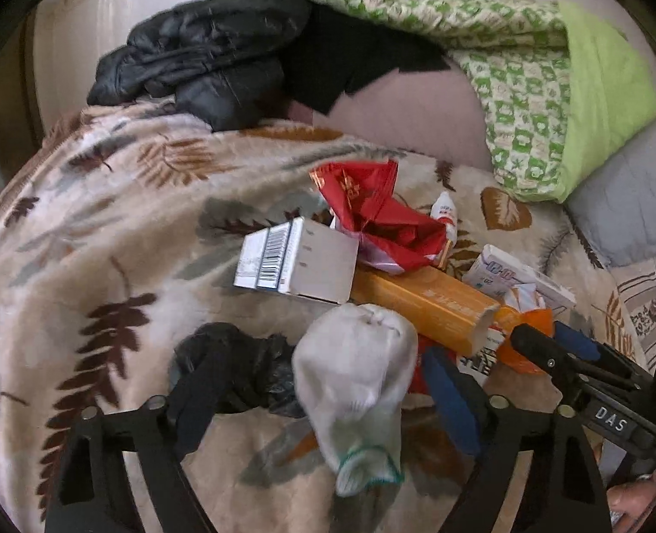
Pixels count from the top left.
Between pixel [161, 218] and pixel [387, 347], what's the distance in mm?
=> about 195 mm
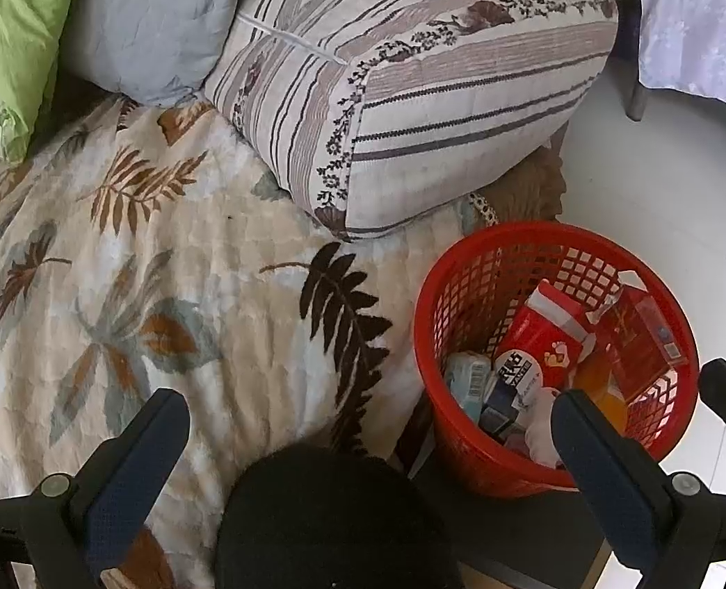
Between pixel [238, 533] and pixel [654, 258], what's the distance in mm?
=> about 1040 mm
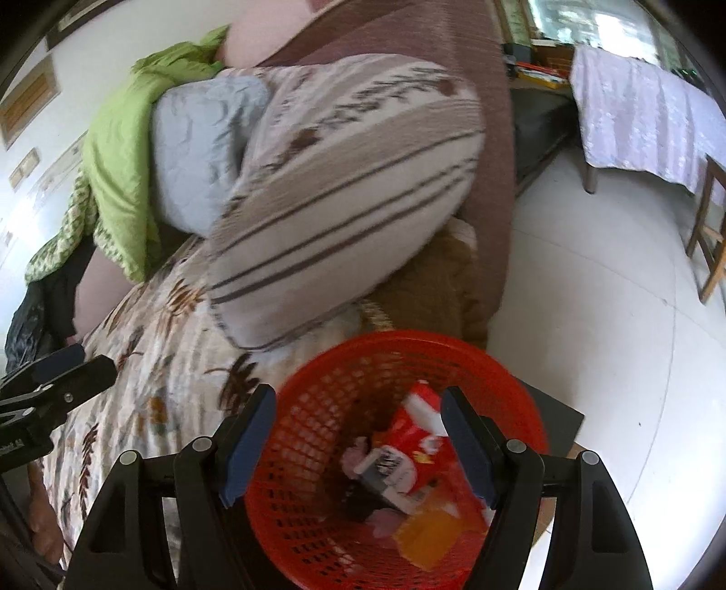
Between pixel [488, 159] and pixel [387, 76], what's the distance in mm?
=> about 259 mm
